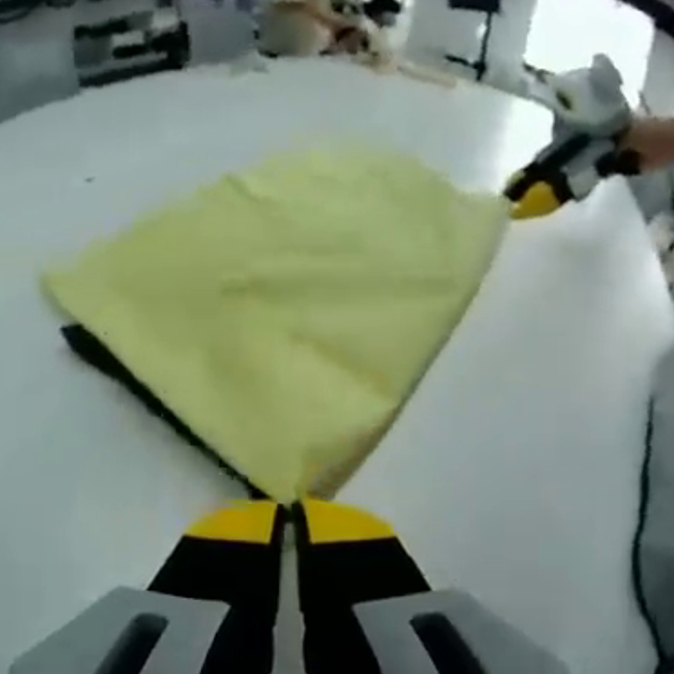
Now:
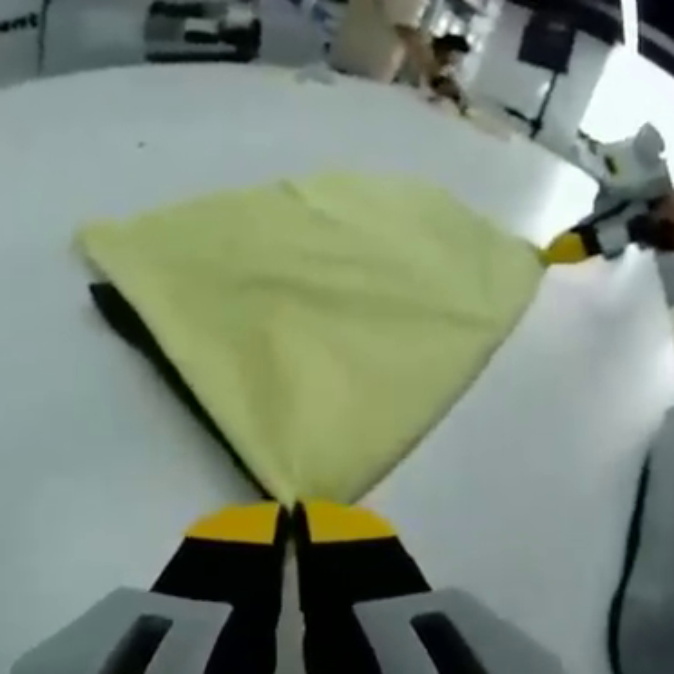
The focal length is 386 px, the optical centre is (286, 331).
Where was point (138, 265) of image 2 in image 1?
[99, 298]
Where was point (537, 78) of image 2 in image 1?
[472, 22]
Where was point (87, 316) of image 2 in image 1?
[64, 357]
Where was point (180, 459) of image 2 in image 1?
[171, 474]
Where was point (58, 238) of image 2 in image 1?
[23, 287]
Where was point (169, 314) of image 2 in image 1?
[135, 339]
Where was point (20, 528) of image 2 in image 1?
[42, 569]
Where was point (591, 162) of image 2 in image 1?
[542, 92]
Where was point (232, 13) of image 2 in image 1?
[156, 21]
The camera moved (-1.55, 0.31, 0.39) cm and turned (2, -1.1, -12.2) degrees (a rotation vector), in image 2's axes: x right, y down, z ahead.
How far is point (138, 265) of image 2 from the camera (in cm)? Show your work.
In image 1: (99, 298)
Lens distortion: too large to triangulate
Depth by eye ≈ 20.6 cm
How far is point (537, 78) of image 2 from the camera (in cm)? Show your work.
In image 1: (472, 22)
Lens distortion: too large to triangulate
Depth by eye ≈ 296.6 cm
